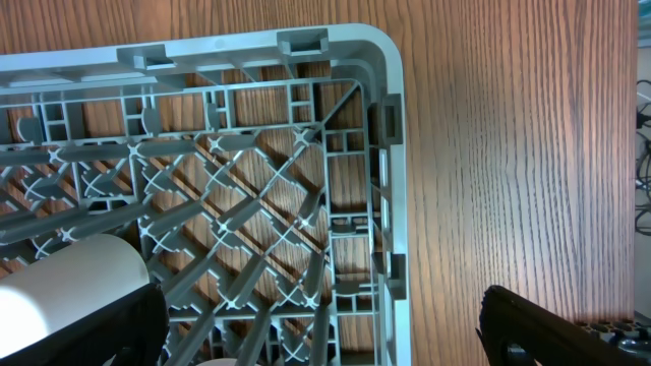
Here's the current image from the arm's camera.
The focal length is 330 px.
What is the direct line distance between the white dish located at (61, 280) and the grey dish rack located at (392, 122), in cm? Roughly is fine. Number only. 24
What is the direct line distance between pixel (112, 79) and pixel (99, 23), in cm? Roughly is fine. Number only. 10
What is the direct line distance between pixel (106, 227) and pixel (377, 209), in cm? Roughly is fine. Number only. 23
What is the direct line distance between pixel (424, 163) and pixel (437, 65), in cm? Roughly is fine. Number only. 8
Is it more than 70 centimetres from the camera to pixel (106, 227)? No.
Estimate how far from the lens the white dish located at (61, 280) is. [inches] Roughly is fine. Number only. 8
